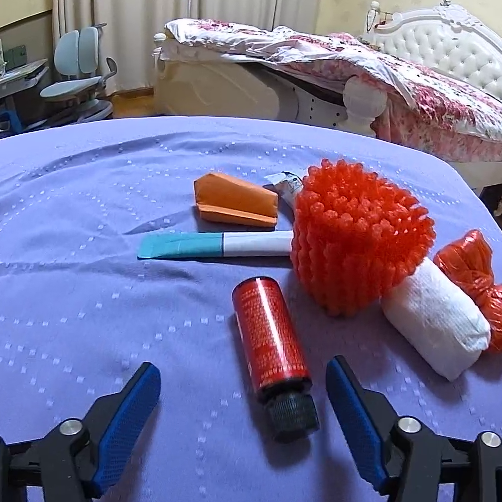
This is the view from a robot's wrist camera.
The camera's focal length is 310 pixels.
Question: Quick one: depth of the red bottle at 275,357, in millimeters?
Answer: Somewhere near 114 mm.

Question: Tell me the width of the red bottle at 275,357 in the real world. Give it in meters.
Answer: About 0.022 m.

